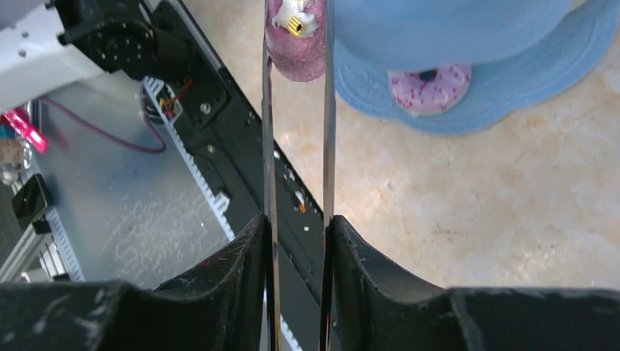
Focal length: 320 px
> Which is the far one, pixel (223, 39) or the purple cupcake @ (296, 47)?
pixel (223, 39)
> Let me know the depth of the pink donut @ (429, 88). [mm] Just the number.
262
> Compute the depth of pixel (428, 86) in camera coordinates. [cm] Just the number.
26.2
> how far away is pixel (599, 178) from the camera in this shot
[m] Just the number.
0.244
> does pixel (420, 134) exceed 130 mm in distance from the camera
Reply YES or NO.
YES
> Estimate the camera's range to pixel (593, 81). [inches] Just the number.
9.6
